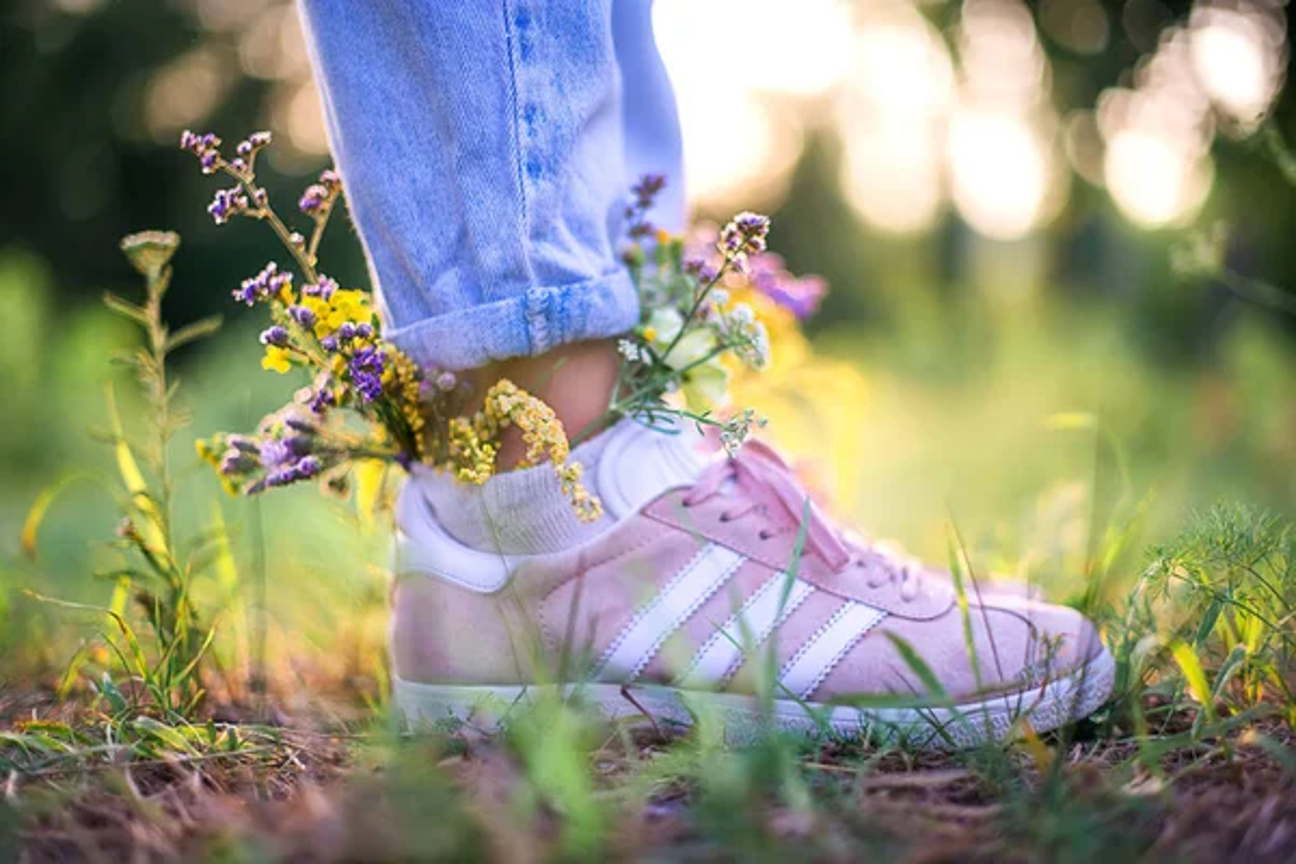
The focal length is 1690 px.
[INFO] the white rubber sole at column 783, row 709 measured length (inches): 9.9
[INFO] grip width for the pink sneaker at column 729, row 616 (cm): 10.8
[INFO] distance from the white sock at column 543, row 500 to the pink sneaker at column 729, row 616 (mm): 82
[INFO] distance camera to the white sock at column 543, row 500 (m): 0.634
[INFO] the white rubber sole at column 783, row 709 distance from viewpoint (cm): 62.3
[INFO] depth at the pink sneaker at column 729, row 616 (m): 0.636
